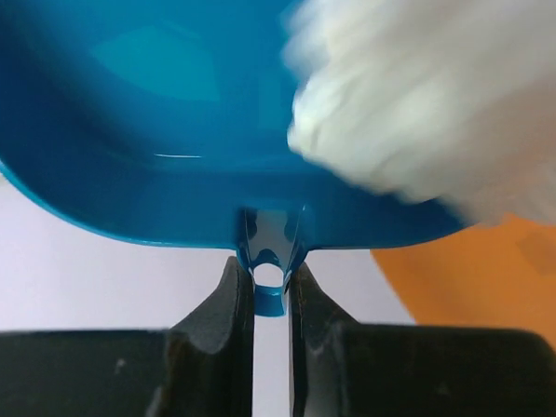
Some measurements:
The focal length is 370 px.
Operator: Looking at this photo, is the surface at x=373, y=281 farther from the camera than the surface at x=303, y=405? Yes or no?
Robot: Yes
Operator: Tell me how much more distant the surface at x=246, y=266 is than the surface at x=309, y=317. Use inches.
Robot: 1.4
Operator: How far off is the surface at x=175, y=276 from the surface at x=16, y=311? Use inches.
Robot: 7.6
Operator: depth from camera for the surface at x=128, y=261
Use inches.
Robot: 18.8
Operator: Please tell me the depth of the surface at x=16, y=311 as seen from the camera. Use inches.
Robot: 17.4
